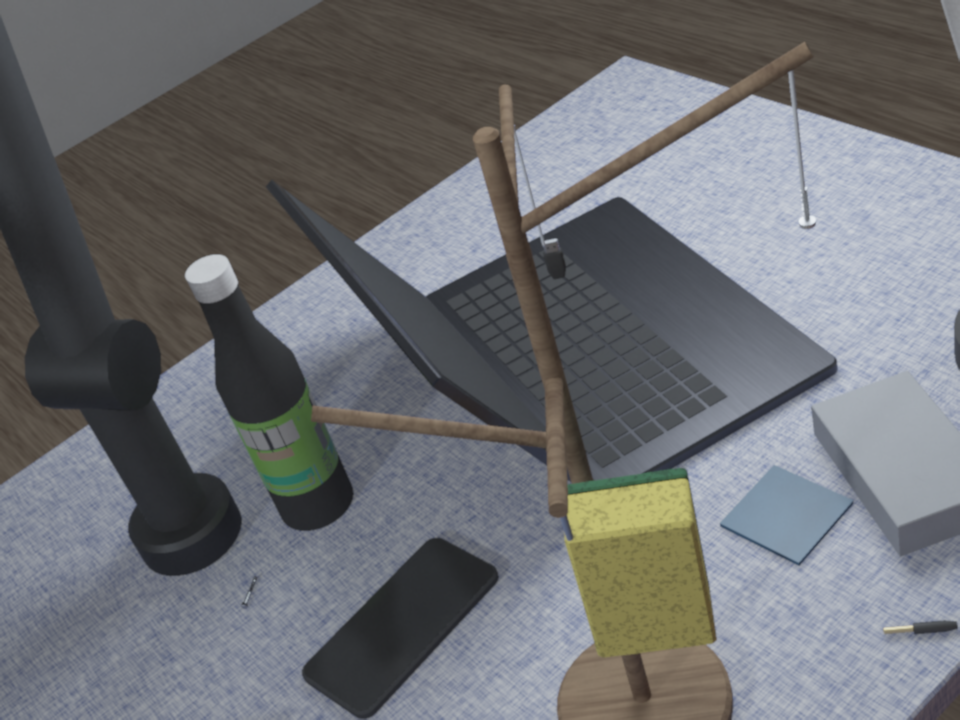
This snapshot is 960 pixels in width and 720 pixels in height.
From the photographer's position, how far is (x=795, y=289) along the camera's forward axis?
1078 millimetres

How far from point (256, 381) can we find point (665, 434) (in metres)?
0.299

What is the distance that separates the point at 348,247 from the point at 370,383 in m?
0.135

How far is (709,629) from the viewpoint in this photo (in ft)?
2.048

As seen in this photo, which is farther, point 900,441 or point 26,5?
point 26,5

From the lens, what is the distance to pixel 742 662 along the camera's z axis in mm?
826

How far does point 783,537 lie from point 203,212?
2.299m

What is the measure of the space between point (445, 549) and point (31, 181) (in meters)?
0.375

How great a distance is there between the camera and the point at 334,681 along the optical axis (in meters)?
0.882

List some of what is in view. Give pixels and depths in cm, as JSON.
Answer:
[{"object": "plug", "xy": [924, 627], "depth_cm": 80.6}, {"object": "laptop", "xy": [616, 330], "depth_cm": 107.4}]

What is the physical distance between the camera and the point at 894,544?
858 millimetres

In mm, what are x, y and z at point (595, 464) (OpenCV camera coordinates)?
(84, 76, 968)

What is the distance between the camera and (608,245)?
1.164 metres

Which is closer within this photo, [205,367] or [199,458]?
[199,458]

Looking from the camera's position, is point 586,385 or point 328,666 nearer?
point 328,666

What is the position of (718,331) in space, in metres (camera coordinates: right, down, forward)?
(0.188, -0.022, 1.044)

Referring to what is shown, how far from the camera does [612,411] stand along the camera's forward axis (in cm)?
100.6

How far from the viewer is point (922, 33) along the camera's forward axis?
281.5cm
